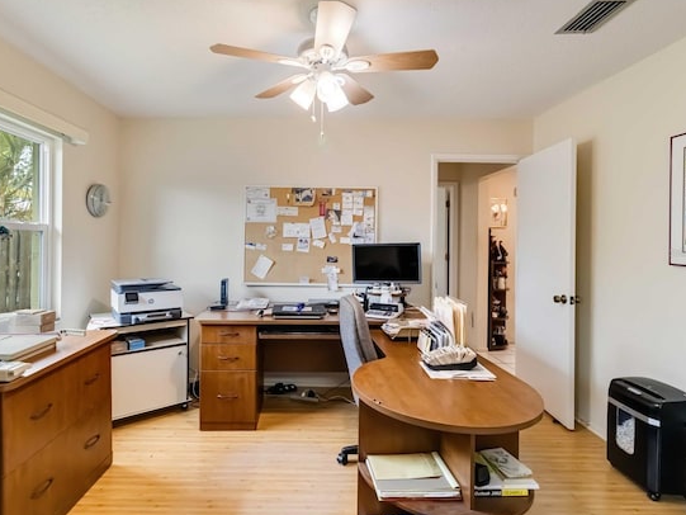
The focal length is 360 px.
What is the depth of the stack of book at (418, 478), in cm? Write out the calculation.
Opposite edges: (370, 476), (453, 475)
Real span: about 31.4 cm
Apparent span = sqrt((453 - 370)^2 + (476 - 475)^2) = 83 px
Depth = focal length * real span / apparent span = 360 * 31.4 / 83 = 136.2 cm
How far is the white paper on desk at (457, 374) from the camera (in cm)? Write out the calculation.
Opposite edges: (424, 372), (494, 373)
Real span: about 29.2 cm
Apparent span = sqrt((494 - 424)^2 + (373 - 372)^2) = 70 px
Depth = focal length * real span / apparent span = 360 * 29.2 / 70 = 150.2 cm
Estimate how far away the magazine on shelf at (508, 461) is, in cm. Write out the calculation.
Opposite edges: (479, 451), (532, 475)
Real span: about 22.5 cm
Apparent span = sqrt((532 - 479)^2 + (475 - 451)^2) = 58 px
Depth = focal length * real span / apparent span = 360 * 22.5 / 58 = 139.7 cm
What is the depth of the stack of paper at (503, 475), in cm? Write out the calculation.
Opposite edges: (474, 487), (539, 487)
Real span: about 23.7 cm
Apparent span = 539 - 474 = 65 px
Depth = focal length * real span / apparent span = 360 * 23.7 / 65 = 131.3 cm
